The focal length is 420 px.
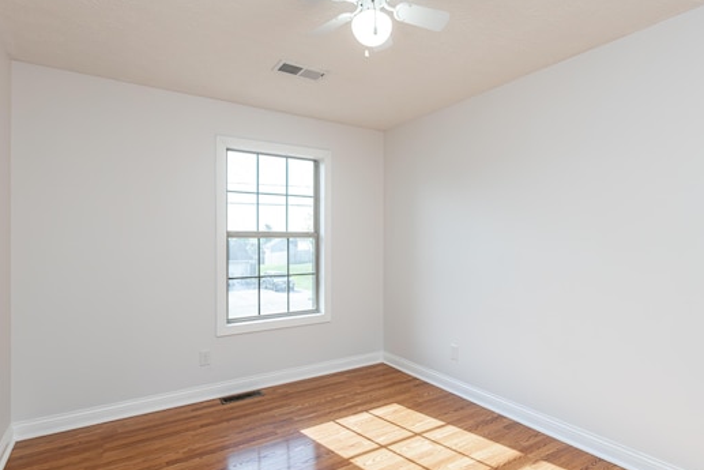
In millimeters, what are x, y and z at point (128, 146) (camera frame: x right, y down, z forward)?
(-1656, -654, 3330)

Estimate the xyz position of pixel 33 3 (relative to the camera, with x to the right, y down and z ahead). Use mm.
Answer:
(-1578, -1148, 2296)

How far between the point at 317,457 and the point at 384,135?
126 inches

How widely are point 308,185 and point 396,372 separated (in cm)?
205

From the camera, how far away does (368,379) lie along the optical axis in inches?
155

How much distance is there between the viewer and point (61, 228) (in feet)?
10.2

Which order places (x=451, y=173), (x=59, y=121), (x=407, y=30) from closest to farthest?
(x=407, y=30)
(x=59, y=121)
(x=451, y=173)

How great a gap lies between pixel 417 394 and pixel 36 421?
2.75m

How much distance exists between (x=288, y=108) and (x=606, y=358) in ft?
10.4

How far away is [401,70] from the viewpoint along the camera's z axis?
9.67ft

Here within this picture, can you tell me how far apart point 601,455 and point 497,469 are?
0.68 m

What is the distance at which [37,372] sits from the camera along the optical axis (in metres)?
2.99

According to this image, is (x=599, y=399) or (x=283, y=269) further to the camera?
(x=283, y=269)

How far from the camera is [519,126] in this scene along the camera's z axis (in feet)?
9.96

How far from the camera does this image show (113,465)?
2.54 meters

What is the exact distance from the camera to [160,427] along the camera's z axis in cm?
304

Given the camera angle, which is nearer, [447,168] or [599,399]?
[599,399]

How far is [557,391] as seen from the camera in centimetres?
270

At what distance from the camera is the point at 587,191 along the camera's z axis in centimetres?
257

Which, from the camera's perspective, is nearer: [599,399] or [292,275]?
[599,399]

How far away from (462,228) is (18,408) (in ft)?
11.3

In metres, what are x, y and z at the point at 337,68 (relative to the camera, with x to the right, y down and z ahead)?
(-0.09, -1.13, 2.97)

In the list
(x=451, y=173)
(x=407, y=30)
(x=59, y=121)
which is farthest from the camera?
(x=451, y=173)
